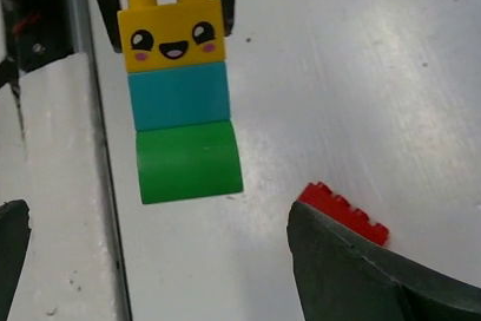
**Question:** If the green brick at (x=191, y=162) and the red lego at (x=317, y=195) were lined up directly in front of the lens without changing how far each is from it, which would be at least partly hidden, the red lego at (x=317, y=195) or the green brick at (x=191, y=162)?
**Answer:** the red lego

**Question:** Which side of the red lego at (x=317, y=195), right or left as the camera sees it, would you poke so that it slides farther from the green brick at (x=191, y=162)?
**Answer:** left

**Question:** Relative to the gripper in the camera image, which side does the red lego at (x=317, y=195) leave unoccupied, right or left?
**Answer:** left

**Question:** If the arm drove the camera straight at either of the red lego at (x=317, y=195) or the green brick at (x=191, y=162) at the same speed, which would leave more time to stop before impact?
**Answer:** the red lego

